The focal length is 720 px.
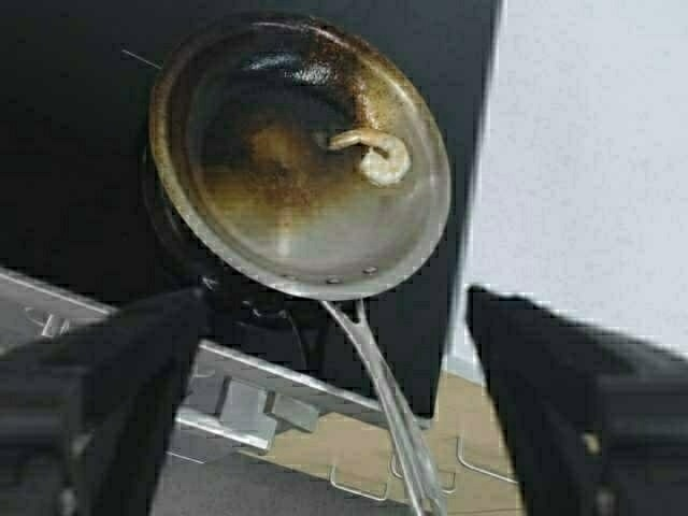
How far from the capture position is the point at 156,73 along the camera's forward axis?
1.540 feet

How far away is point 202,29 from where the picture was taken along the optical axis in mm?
455

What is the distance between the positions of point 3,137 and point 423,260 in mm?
274

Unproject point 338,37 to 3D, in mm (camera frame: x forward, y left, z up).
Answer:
(497, 7, 169)

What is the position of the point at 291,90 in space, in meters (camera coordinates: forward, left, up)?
(0.509, 0.040, 0.135)

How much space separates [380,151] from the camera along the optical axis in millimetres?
516

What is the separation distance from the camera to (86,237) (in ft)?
1.359

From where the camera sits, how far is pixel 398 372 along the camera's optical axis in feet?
1.679

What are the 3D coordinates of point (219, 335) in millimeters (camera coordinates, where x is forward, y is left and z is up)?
(463, 83, -37)

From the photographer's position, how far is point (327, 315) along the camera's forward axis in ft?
1.652

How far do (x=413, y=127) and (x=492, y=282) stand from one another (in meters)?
0.131

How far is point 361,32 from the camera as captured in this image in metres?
0.565

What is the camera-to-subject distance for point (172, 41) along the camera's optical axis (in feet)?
1.575

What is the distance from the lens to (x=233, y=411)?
0.577 m
